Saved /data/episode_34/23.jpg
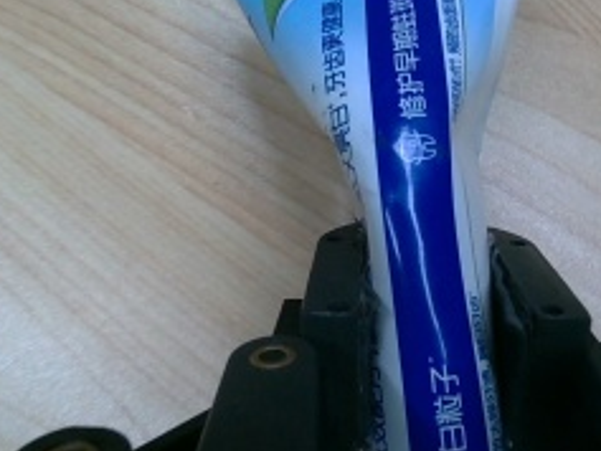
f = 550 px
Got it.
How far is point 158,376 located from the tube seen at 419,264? 6.4 cm
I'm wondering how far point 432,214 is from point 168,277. 6.2 cm
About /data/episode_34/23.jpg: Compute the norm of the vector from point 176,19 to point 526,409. 10.9 cm
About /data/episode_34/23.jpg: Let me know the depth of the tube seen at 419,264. 8.1 cm
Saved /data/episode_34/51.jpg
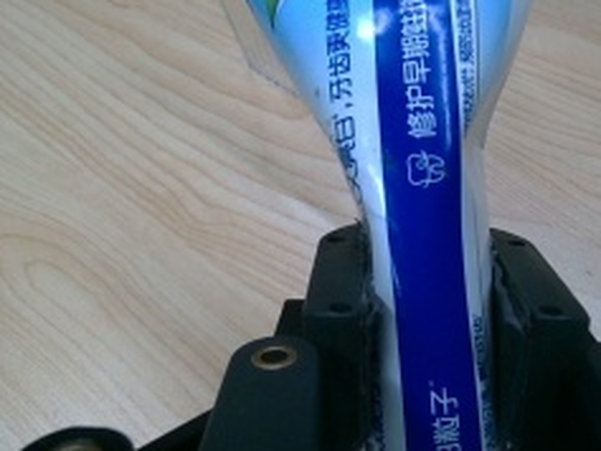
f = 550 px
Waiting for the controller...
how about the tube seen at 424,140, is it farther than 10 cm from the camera no
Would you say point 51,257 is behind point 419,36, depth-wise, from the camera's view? yes
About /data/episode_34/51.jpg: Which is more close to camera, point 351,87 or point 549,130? point 351,87
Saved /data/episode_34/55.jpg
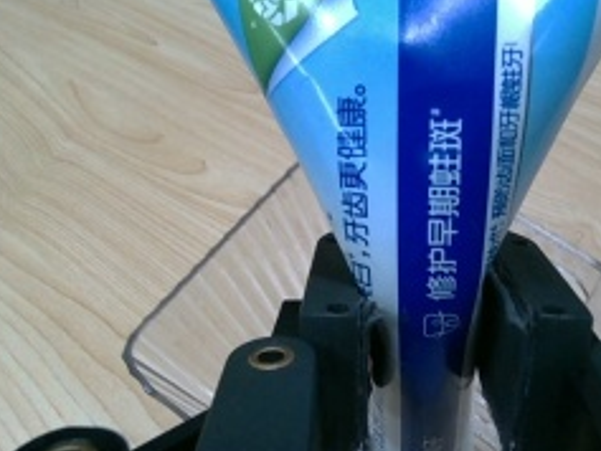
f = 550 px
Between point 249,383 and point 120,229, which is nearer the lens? point 249,383
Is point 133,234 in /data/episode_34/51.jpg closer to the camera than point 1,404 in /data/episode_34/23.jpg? no
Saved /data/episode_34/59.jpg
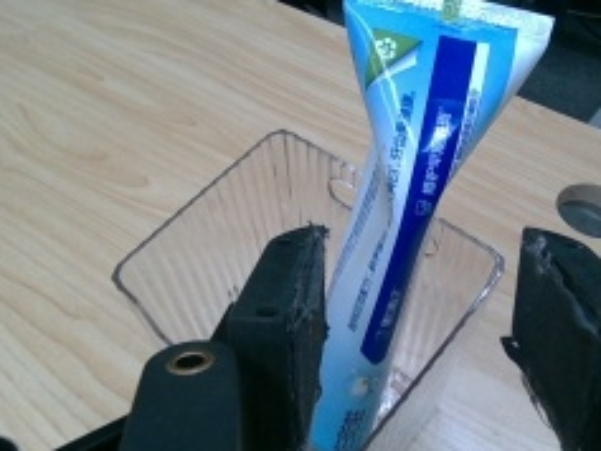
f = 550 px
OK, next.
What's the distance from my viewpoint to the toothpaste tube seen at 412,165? 15.1 cm
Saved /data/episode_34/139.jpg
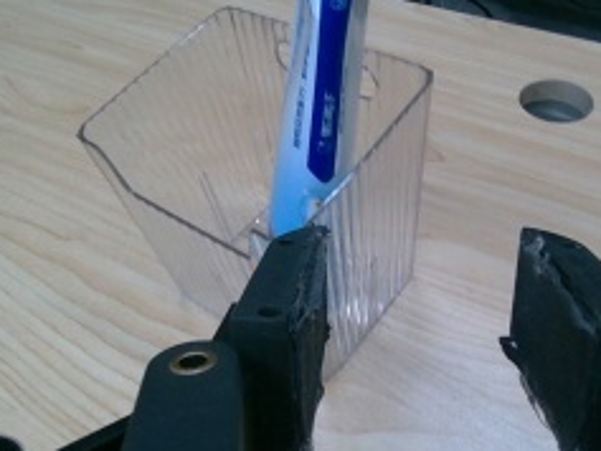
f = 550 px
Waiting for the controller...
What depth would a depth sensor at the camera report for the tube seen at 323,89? 18.6 cm
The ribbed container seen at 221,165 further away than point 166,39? no
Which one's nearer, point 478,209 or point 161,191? point 161,191
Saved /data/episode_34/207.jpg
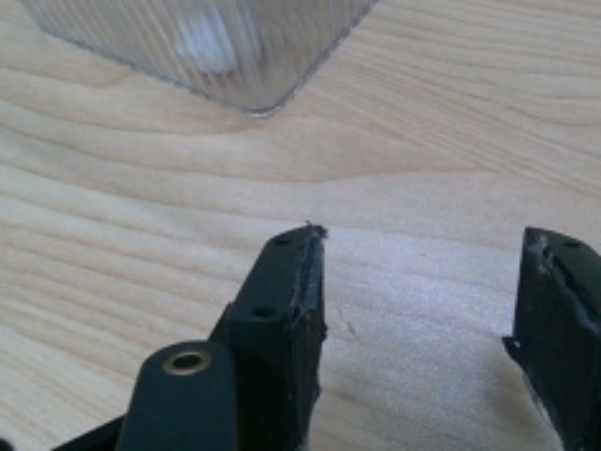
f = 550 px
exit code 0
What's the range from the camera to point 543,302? 8.5 cm
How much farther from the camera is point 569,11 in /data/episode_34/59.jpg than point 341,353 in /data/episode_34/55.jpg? 161.1 cm
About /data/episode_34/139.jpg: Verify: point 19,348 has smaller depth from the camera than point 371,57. no
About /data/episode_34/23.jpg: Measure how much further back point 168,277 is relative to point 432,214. 3.9 cm
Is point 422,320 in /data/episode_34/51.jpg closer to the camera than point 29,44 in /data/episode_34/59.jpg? yes
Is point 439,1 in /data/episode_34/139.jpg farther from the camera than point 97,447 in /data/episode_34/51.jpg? yes
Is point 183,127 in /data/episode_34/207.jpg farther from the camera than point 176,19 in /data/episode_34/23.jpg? yes
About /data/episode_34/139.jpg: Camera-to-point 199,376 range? 6.7 cm
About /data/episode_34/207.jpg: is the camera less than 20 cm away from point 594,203 yes
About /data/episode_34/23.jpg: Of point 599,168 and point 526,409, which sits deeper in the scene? point 599,168
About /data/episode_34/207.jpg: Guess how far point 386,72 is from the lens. 16.3 cm
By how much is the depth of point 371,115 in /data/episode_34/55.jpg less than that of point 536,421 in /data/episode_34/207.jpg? 3.5 cm
